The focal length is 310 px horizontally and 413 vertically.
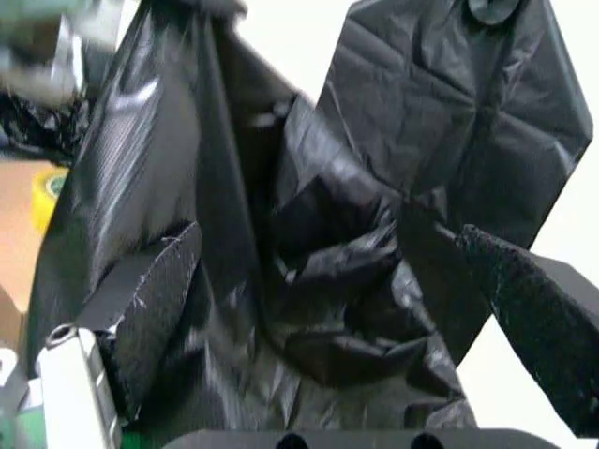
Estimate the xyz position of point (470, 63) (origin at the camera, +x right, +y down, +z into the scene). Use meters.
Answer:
(0.213, -0.151, 0.378)

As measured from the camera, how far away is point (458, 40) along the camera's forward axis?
379 millimetres

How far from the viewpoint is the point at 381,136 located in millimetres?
416

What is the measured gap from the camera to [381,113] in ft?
1.34

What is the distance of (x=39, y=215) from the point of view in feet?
1.49

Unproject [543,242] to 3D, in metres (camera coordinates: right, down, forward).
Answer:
(0.299, 0.016, 0.370)

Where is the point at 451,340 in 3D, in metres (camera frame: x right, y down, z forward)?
(0.190, 0.109, 0.379)

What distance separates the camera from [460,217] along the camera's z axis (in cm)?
37.7

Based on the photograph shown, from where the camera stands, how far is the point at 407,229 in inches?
16.59

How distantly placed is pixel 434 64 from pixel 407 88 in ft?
0.13

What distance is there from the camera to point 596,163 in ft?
1.13

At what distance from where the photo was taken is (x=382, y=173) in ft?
1.41

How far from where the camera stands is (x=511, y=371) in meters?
0.40
